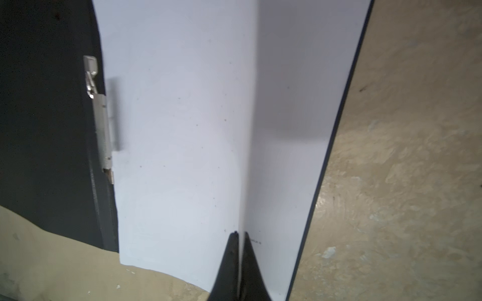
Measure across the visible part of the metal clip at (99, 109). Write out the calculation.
Real size ≈ 12.8 cm
Endpoints: (89, 56), (113, 183)
Size in the image = sqrt((113 - 89)^2 + (183 - 56)^2) = 129 px
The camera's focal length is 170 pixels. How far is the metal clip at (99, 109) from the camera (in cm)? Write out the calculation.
Distance from the camera = focal length * real size / size in the image = 170 * 12.8 / 129 = 16.9 cm
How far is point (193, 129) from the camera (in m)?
0.16
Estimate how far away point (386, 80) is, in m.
0.12
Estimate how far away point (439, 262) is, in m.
0.14
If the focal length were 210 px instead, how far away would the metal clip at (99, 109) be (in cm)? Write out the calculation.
Distance from the camera = focal length * real size / size in the image = 210 * 12.8 / 129 = 20.8 cm
